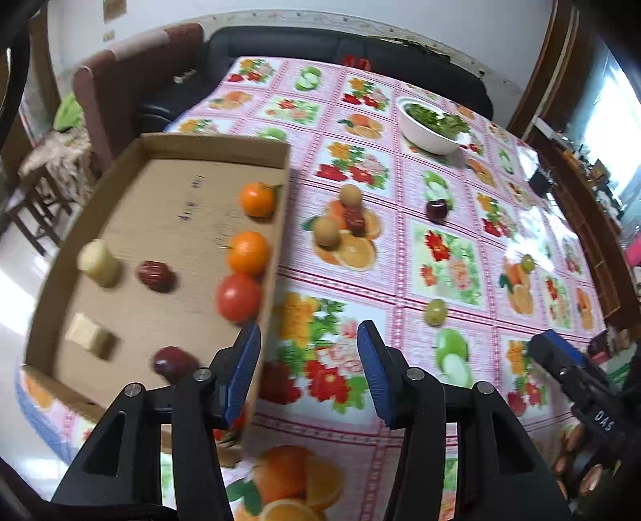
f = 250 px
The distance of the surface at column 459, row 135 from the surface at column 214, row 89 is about 136.0 centimeters.
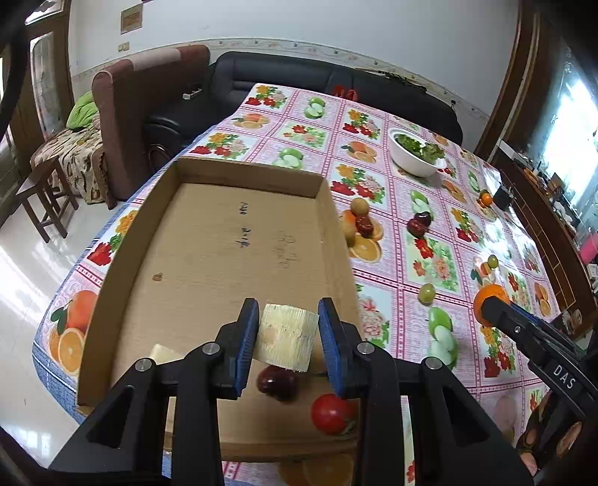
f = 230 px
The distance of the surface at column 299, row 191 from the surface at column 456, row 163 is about 53.3 centimeters.
